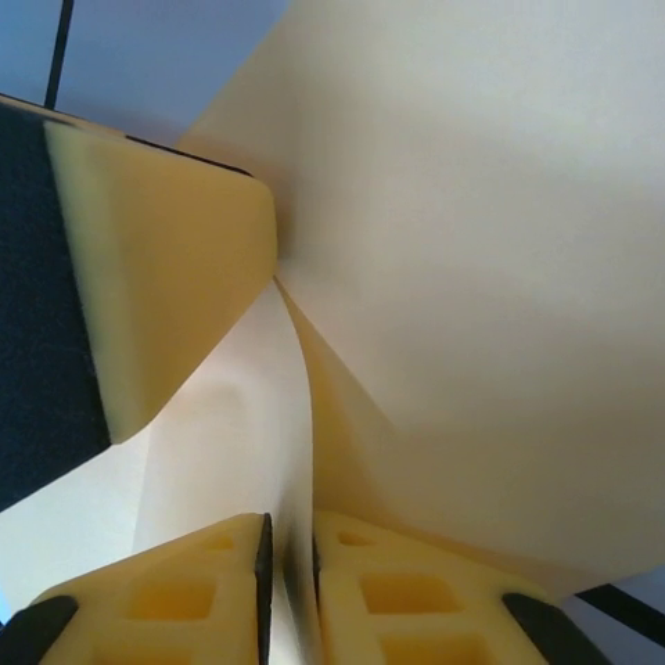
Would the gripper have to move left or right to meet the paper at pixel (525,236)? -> Right.
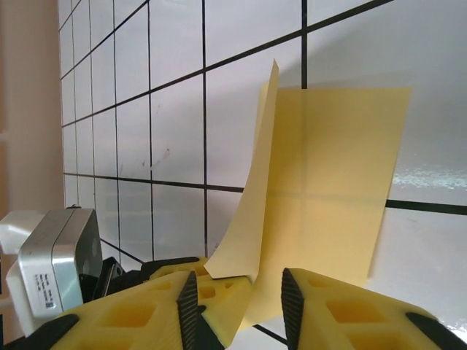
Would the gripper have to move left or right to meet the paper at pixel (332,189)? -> Right.
